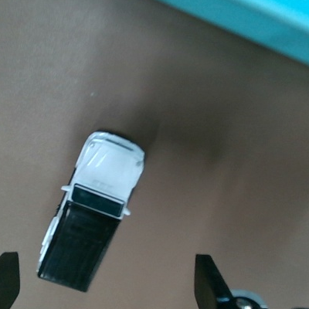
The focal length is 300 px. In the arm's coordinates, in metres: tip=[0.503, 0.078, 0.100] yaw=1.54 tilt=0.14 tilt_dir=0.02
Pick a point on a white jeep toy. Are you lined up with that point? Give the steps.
White jeep toy: at (100, 199)
Going straight down, the gripper lands at: (113, 216)
Offset right in the image: about -0.008 m
Offset up in the image: about 0.011 m
Image right, in the arm's axes = (cos(yaw), sin(yaw)) = (cos(1.54), sin(1.54)) = (0.031, 1.000)
Image up, in the arm's axes = (-sin(yaw), cos(yaw)) = (-1.000, 0.031)
Move = offset right * image right + offset up * image up = -0.008 * (0.031, 1.000) + 0.011 * (-1.000, 0.031) = (-0.011, -0.008) m
New position = tip + move = (0.503, 0.078) + (-0.011, -0.008) = (0.492, 0.070) m
Distance to move = sqrt((-0.011)^2 + (-0.008)^2) = 0.014 m
Lined up (within 0.02 m)? 0.014 < 0.02, so yes
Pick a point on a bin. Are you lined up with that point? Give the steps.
Bin: at (251, 6)
Going straight down, the gripper lands at: (113, 216)
Offset right in the image: about 0.069 m
Offset up in the image: about 0.130 m
Image right, in the arm's axes = (cos(yaw), sin(yaw)) = (cos(1.54), sin(1.54)) = (0.031, 1.000)
Image up, in the arm's axes = (-sin(yaw), cos(yaw)) = (-1.000, 0.031)
Move = offset right * image right + offset up * image up = 0.069 * (0.031, 1.000) + 0.130 * (-1.000, 0.031) = (-0.128, 0.073) m
New position = tip + move = (0.503, 0.078) + (-0.128, 0.073) = (0.375, 0.151) m
Distance to move = sqrt((-0.128)^2 + 0.073^2) = 0.147 m
Lined up (within 0.02 m)? 0.147 >= 0.02, so no
